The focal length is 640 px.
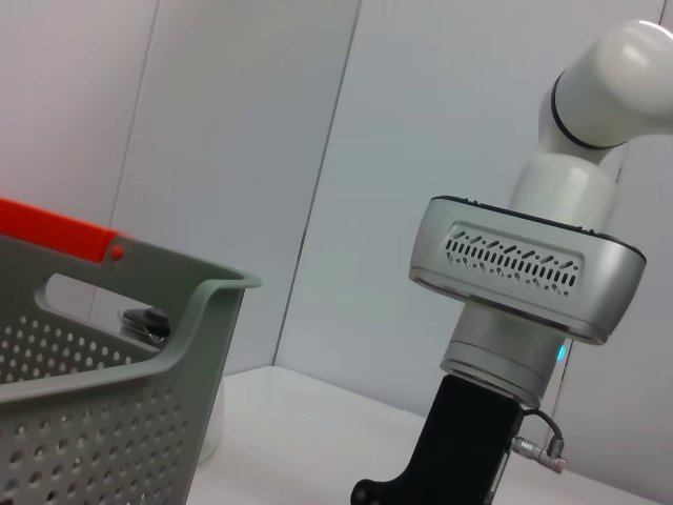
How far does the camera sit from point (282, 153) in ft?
2.71

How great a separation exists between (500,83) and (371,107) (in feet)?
0.58

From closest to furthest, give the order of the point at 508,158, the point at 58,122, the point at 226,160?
the point at 58,122 < the point at 226,160 < the point at 508,158

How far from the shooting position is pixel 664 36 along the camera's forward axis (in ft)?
1.35

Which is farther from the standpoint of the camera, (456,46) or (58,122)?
(456,46)

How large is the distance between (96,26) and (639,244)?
65.0 centimetres

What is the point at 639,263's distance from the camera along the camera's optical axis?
36.3 cm

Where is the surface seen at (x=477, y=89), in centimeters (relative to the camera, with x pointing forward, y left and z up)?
(85.9, -19.8, 22.3)

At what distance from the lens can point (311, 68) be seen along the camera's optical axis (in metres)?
0.84

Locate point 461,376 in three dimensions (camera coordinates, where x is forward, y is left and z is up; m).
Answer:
(0.411, -0.084, -0.076)

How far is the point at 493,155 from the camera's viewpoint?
84.9 cm

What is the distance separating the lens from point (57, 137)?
50.8cm

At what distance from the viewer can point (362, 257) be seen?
2.973 ft

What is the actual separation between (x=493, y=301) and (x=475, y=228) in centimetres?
4.5

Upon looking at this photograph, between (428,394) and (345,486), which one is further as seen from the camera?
(428,394)

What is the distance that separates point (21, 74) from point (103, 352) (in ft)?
0.71

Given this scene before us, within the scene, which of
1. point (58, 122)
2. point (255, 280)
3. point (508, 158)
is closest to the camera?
point (255, 280)

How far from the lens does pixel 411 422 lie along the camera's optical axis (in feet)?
2.71

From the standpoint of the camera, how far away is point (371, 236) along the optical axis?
902 millimetres

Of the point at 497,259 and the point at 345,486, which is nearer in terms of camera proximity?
the point at 497,259

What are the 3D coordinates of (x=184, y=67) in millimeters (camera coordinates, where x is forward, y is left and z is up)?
(620, 139, 182)

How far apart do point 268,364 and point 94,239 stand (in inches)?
21.53

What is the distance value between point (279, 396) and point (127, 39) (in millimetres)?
450
